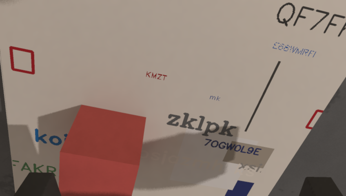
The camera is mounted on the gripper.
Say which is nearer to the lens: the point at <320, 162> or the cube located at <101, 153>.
The cube located at <101, 153>.

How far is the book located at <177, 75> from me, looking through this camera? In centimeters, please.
12 centimeters.

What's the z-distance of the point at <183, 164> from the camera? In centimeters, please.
15 centimeters.

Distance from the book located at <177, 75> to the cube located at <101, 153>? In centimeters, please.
4 centimeters.

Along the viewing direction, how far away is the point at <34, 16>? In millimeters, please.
109 millimeters.

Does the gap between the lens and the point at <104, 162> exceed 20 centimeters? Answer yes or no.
No.

